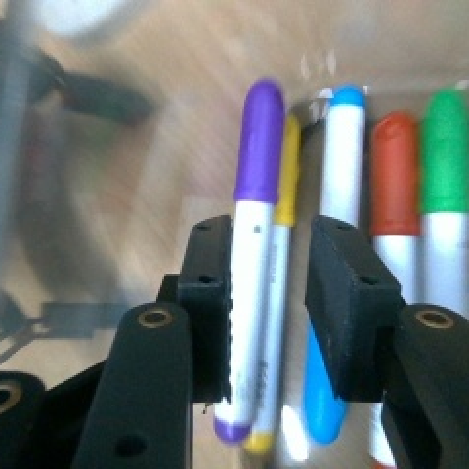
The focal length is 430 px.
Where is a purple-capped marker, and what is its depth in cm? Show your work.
Position in the image: (264, 112)
Opposite edges: (232, 443), (267, 81)
Size in the image = √((267 - 232)² + (443 - 81)²) = 364 px
True size ≈ 13.3 cm
Depth = focal length × true size / size in the image = 430 × 13.3 / 364 = 15.7 cm
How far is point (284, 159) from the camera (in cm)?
17.4
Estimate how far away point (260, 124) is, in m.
0.158
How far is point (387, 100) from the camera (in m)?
0.180
